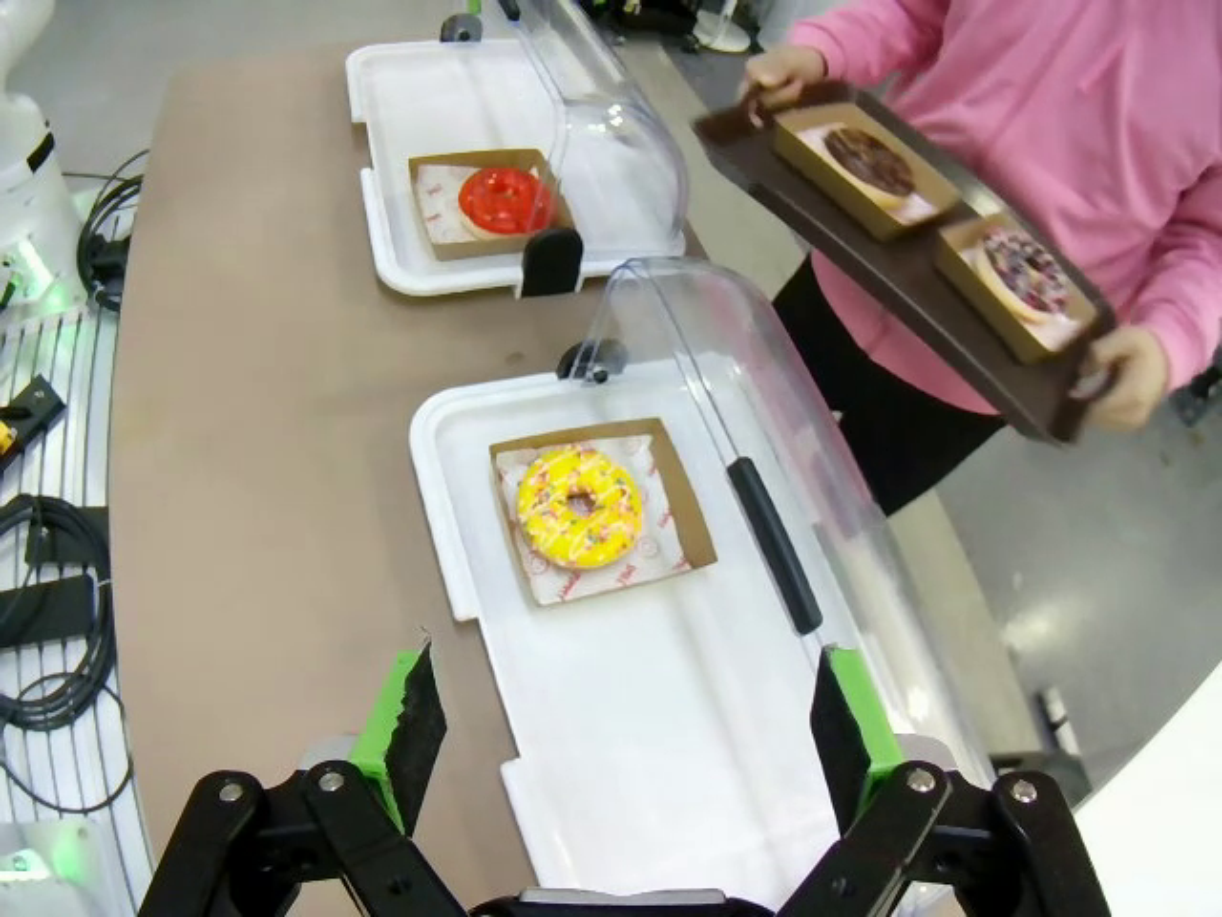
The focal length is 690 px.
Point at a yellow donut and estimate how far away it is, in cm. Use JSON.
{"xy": [579, 501], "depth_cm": 49.9}
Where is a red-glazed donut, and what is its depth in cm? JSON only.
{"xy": [506, 201], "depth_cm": 62.8}
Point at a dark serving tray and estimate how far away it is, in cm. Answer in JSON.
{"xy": [898, 272], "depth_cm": 46.5}
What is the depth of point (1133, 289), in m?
0.495
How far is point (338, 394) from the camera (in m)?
0.530
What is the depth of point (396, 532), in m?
0.491
